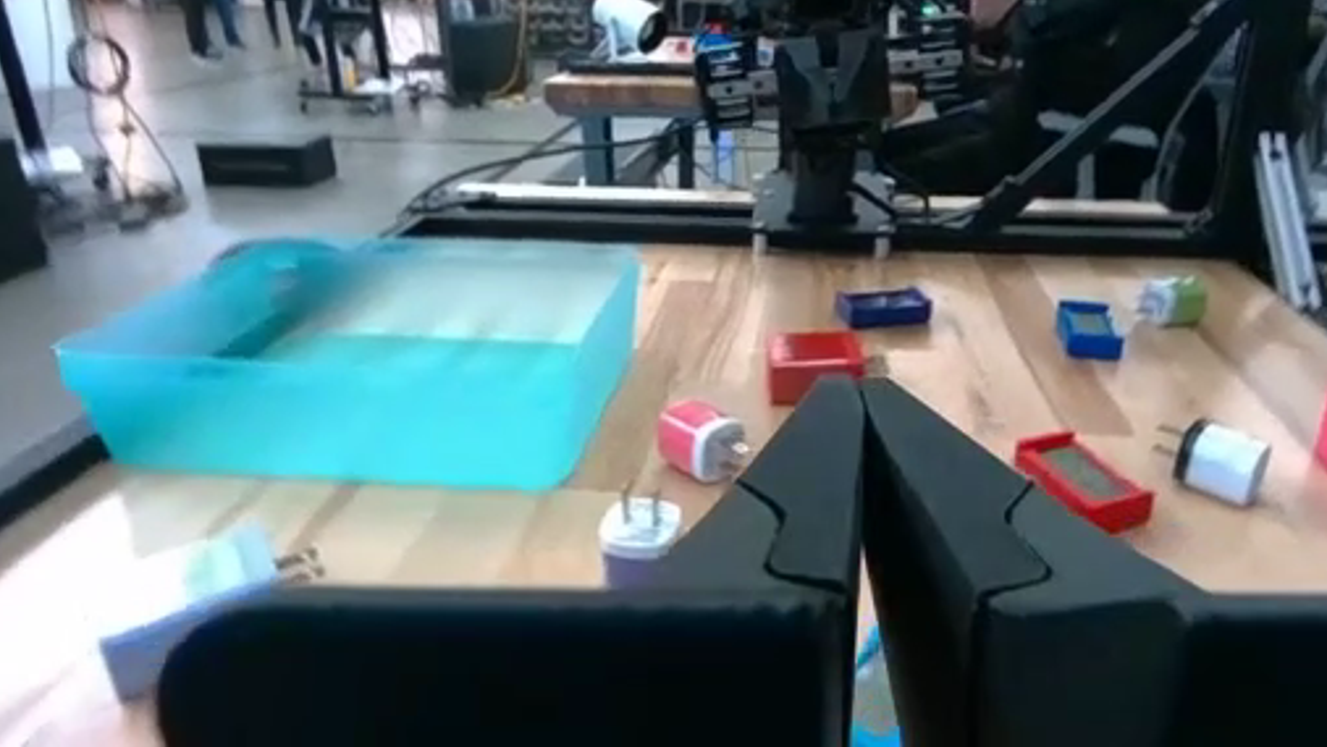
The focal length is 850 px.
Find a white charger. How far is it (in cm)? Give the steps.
Position in the image: (1220, 454)
Edges: (1199, 491), (1221, 426)
Span in the image = sqrt((1221 - 1199)**2 + (491 - 426)**2) = 69 px
Real span ~ 3.4 cm
Distance = focal length * real span / span in the image = 850 * 3.4 / 69 = 41.9 cm
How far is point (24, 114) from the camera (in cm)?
355.5
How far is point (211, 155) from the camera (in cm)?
371.9
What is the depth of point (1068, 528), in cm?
6.7
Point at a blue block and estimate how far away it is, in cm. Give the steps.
Position in the image: (869, 310)
Edges: (838, 311), (929, 305)
Span in the image = sqrt((929 - 838)**2 + (311 - 305)**2) = 91 px
Real span ~ 6.6 cm
Distance = focal length * real span / span in the image = 850 * 6.6 / 91 = 61.6 cm
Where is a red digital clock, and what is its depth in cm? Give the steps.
Position in the image: (1063, 467)
Edges: (1028, 438), (1139, 522)
Span in the image = sqrt((1139 - 1028)**2 + (522 - 438)**2) = 139 px
Real span ~ 6.8 cm
Distance = focal length * real span / span in the image = 850 * 6.8 / 139 = 41.6 cm
